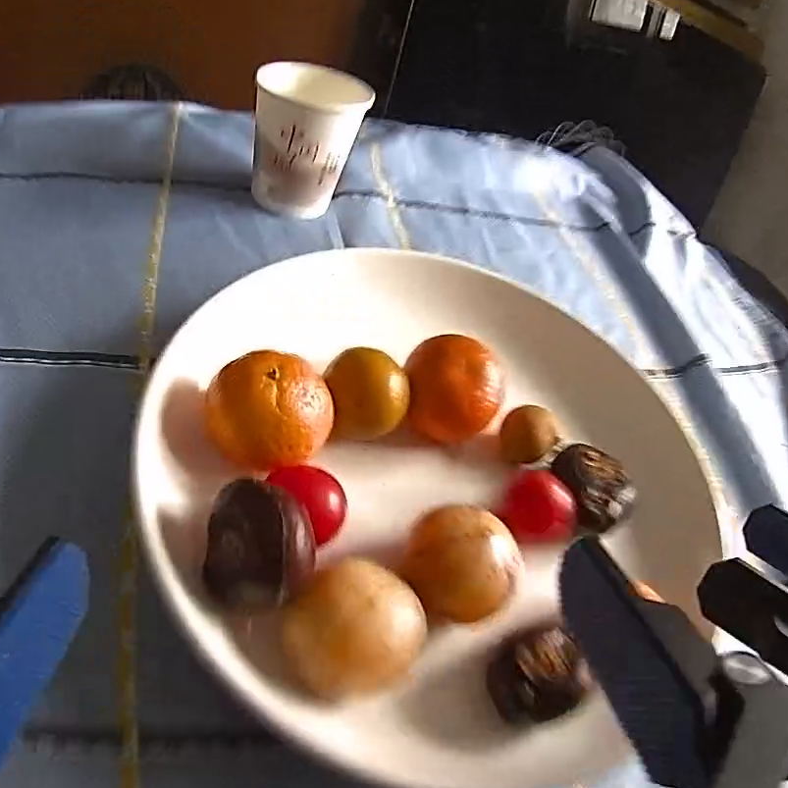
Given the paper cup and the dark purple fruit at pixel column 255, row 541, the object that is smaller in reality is the dark purple fruit.
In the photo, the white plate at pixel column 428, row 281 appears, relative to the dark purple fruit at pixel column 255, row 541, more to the right.
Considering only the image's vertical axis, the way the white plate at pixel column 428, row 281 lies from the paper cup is down.
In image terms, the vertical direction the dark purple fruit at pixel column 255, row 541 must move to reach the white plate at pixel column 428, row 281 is up.
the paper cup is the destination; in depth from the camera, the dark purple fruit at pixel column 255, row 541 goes farther
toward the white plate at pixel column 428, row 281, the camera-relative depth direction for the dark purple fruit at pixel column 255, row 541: farther
